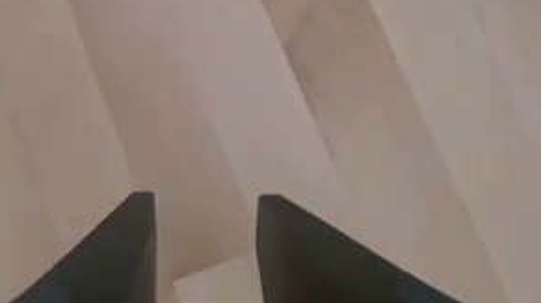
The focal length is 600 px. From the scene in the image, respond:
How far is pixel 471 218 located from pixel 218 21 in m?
0.15

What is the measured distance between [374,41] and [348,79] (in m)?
0.02

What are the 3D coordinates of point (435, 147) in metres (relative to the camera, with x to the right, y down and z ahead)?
(0.075, -0.002, 0.301)

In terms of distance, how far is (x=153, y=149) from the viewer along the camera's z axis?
0.30m

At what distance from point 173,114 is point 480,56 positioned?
148 millimetres

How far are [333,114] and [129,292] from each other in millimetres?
240

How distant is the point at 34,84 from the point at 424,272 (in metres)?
0.21

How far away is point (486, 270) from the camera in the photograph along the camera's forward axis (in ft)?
0.97

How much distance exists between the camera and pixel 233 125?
0.983ft

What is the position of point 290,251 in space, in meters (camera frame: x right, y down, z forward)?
(0.003, 0.015, 0.091)

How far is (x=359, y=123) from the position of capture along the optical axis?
0.30 metres

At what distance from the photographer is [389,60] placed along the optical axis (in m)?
0.30

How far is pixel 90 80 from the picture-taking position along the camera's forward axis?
0.30 m

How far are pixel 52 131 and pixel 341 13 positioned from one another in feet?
0.51

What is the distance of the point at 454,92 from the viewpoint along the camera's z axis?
11.95 inches

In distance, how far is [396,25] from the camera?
1.002 feet

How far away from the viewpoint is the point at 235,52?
0.30 metres

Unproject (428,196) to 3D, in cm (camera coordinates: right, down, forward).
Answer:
(7.1, 2.0, 29.9)
